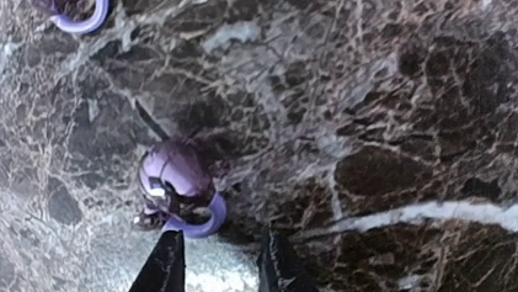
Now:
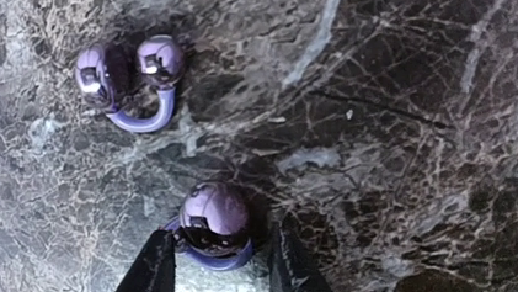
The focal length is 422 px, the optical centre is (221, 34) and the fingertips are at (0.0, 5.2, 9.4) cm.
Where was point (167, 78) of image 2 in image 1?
out of view
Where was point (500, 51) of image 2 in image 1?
out of view
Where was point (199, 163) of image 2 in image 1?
[134, 56]
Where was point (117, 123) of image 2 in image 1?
[60, 27]
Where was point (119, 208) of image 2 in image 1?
[68, 118]
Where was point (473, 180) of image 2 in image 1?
[399, 41]
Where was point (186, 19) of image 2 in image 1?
out of view
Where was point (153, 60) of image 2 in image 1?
out of view
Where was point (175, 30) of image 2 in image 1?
out of view
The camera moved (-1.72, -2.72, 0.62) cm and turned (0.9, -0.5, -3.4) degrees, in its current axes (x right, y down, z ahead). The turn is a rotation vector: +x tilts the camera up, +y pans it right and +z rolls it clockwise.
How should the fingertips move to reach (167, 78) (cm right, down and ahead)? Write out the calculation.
In image 1: out of view, so can't triangulate
Estimated depth ≈ 10.2 cm
Right of the camera = (x - centre x) * depth / focal length = (167 - 221) * 10.2 / 422 = -1.3 cm
Down from the camera = (y - centre y) * depth / focal length = (78 - 34) * 10.2 / 422 = 1.1 cm
Offset = (right, down, depth) - fingertips = (-1.3, 1.1, 10.2) - (0.0, 5.2, 9.4) = (-1.3, -4.1, 0.8) cm
Is that point where the fingertips would close? no
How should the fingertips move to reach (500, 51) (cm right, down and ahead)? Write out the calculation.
In image 1: out of view, so can't triangulate
Estimated depth ≈ 7.8 cm
Right of the camera ≈ 6.0 cm
Down from the camera ≈ 0.4 cm
Offset = (right, down, depth) - fingertips = (6.0, 0.4, 7.8) - (0.0, 5.2, 9.4) = (6.0, -4.8, -1.6) cm
Is that point where the fingertips would close? no
